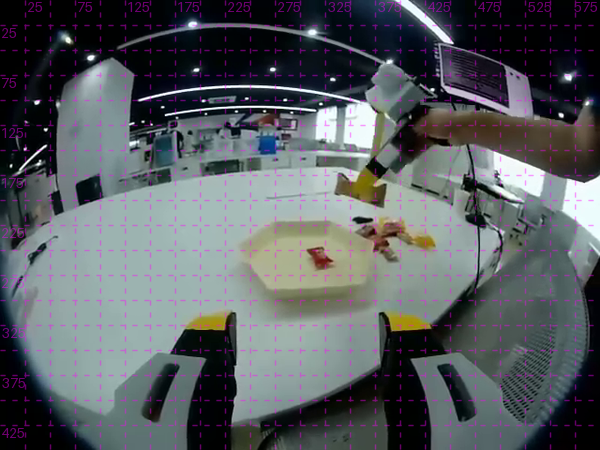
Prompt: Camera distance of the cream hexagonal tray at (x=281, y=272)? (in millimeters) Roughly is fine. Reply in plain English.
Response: That's 294 millimetres.

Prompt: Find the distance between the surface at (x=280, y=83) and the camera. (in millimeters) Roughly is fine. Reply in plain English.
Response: 4239 millimetres or so.

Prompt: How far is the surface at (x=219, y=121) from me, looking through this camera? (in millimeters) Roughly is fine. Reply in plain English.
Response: The camera is 5249 millimetres from the surface at (x=219, y=121).

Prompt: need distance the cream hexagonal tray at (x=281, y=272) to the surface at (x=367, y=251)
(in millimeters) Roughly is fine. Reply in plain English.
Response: approx 146 millimetres

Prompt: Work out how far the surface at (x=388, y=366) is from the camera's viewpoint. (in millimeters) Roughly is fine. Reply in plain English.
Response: Around 68 millimetres.

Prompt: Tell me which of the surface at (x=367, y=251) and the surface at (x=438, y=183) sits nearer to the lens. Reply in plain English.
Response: The surface at (x=367, y=251) is the nearer one.

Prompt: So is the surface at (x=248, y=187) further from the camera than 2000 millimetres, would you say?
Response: No

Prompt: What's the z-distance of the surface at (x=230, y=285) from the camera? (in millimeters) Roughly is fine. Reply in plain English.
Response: 262 millimetres from the camera.

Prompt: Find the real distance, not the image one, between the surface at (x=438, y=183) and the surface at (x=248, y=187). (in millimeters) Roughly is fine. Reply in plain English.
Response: Looks like 4818 millimetres.

